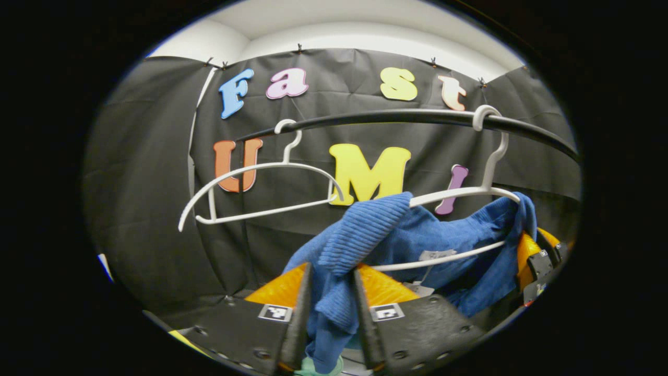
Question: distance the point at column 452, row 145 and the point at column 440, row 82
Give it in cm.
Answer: My estimate is 39 centimetres.

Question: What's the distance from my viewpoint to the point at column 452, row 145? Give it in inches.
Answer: Approximately 23 inches.

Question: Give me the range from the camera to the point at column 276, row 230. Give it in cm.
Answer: The camera is 72 centimetres from the point at column 276, row 230.

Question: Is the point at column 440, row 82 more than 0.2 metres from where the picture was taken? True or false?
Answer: true

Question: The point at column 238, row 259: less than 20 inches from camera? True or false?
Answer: false

